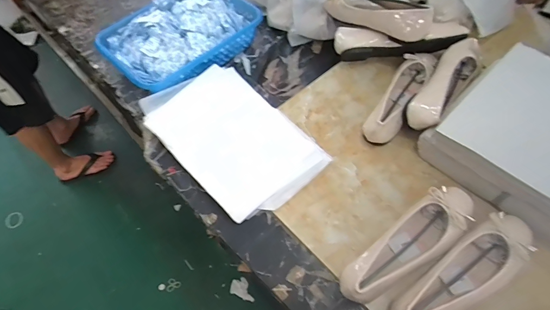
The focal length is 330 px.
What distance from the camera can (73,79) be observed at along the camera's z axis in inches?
75.57

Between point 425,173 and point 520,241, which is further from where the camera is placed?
point 425,173

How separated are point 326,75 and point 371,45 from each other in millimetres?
106

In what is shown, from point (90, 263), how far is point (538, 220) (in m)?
1.42

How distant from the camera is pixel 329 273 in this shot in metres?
0.51

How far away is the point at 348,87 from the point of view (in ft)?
2.30

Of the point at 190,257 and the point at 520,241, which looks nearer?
the point at 520,241

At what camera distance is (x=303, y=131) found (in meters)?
0.65

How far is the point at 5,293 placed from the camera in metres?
1.21

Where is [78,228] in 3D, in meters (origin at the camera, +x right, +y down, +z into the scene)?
(-0.830, 0.313, 1.364)

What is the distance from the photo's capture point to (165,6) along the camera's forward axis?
2.466 ft

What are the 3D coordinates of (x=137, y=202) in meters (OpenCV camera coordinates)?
(-0.609, 0.211, 1.433)

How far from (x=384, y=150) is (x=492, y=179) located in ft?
0.57

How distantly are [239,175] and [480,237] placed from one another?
39.7 centimetres

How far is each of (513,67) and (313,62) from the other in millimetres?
382

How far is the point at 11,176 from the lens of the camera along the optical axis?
1457mm

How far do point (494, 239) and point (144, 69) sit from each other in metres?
0.70

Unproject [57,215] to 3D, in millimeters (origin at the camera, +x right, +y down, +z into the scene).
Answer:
(-936, 262, 1387)

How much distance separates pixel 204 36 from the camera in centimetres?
72.9

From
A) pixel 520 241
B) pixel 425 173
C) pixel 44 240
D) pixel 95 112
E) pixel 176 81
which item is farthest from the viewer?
pixel 95 112

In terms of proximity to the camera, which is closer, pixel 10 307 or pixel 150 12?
pixel 150 12

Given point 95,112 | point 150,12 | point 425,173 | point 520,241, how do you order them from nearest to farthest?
point 520,241 < point 425,173 < point 150,12 < point 95,112

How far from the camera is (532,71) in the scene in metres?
0.58
